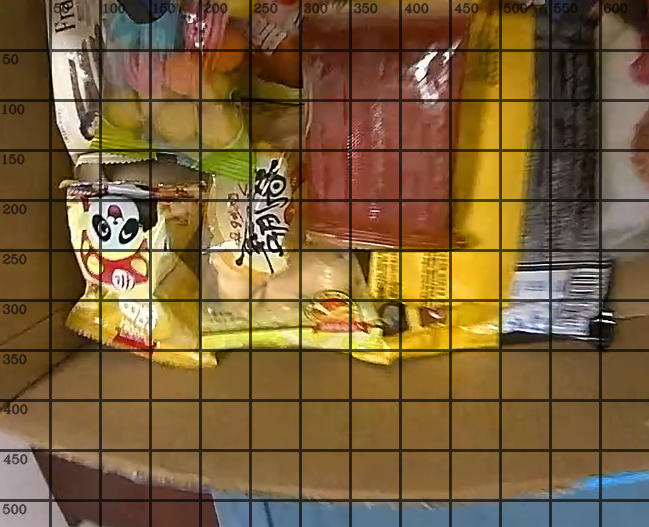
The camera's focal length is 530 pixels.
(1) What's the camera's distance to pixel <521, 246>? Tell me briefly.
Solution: Pixel <521, 246> sits about 0.190m away.
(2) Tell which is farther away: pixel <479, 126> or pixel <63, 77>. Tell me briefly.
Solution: Pixel <63, 77> sits farther back.
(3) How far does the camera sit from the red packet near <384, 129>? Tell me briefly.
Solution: Somewhere near 0.166m.
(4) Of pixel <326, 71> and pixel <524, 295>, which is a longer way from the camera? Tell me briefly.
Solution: That's pixel <524, 295>.
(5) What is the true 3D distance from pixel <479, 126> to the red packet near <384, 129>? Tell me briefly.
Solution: Estimated: 0.034m.
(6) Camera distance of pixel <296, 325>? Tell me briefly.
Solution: I'd say 0.211m.
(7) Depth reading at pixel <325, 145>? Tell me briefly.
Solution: It's about 0.177m away.
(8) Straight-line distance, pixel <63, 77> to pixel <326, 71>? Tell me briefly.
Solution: Somewhere around 0.128m.
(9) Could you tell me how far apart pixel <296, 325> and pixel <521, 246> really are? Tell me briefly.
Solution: Approximately 0.093m.
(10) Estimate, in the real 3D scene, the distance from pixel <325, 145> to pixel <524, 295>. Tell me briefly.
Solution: approx 0.098m
